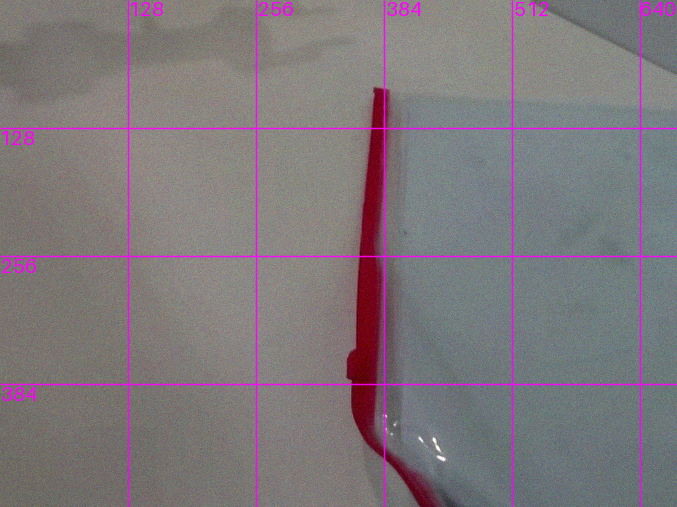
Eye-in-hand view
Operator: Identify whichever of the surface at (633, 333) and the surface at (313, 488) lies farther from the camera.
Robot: The surface at (633, 333)
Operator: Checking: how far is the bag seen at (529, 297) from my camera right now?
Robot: 27.7 centimeters
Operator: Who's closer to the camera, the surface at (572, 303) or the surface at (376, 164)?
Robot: The surface at (572, 303)
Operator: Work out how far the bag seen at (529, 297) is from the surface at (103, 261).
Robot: 18.8 centimeters
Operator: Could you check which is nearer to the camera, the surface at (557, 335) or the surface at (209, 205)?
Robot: The surface at (557, 335)
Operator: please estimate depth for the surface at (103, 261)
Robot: 28.7 centimeters
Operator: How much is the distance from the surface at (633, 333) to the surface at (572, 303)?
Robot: 2.6 centimeters
